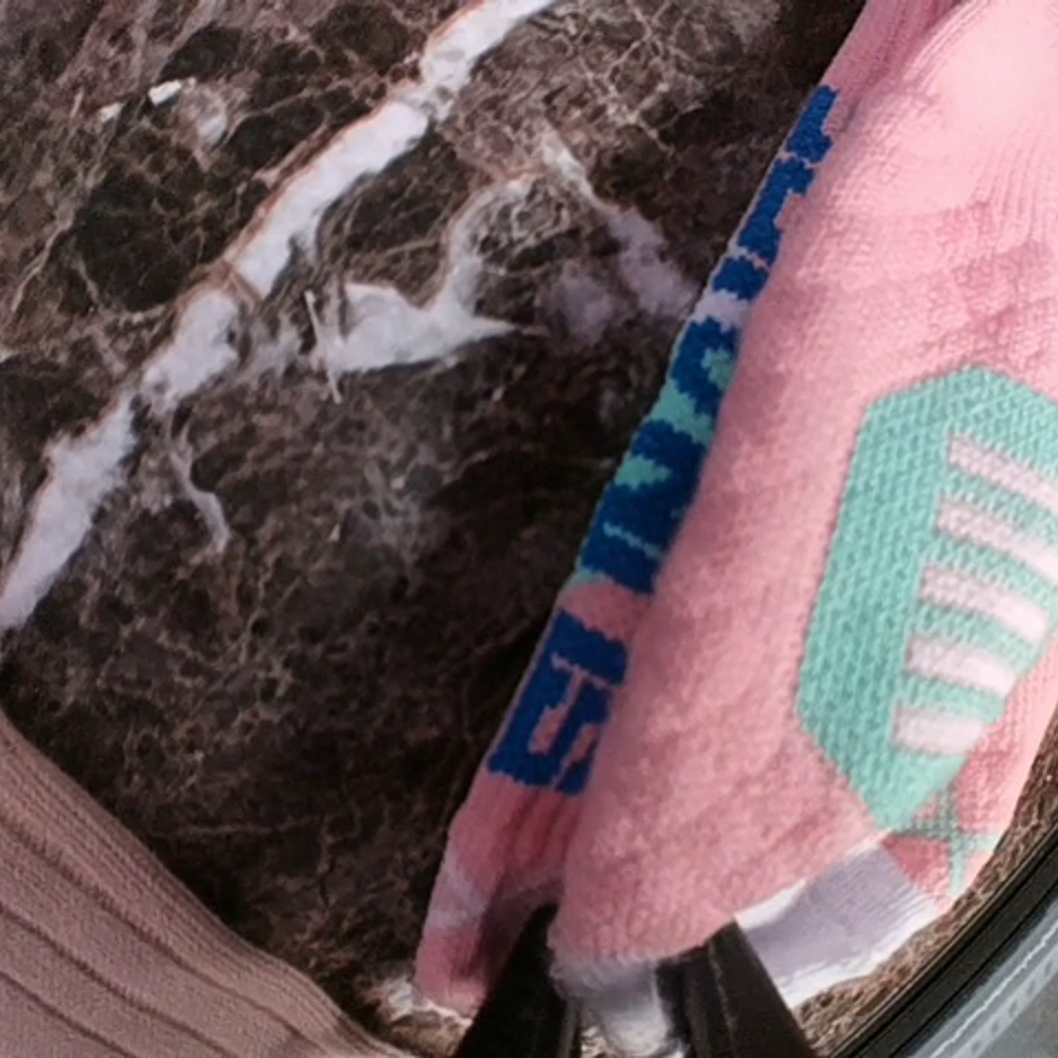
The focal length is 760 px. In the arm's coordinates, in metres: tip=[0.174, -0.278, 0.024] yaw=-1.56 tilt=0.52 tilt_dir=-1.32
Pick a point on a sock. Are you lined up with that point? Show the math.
Sock: at (856, 640)
Where the gripper would land: (589, 880)
Offset right in the image: about 0.013 m
Offset up in the image: about 0.049 m
Image right, in the arm's axes = (cos(yaw), sin(yaw)) = (cos(-1.56), sin(-1.56)) = (0.011, -1.000)
Image up, in the arm's axes = (-sin(yaw), cos(yaw)) = (1.000, 0.011)
Move = offset right * image right + offset up * image up = 0.013 * (0.011, -1.000) + 0.049 * (1.000, 0.011) = (0.049, -0.012) m
Goal = tip + move = (0.174, -0.278) + (0.049, -0.012) = (0.223, -0.290) m
Length of the move = sqrt(0.049^2 + (-0.012)^2) = 0.050 m
Lined up (within 0.02 m)? 0.050 >= 0.02, so no
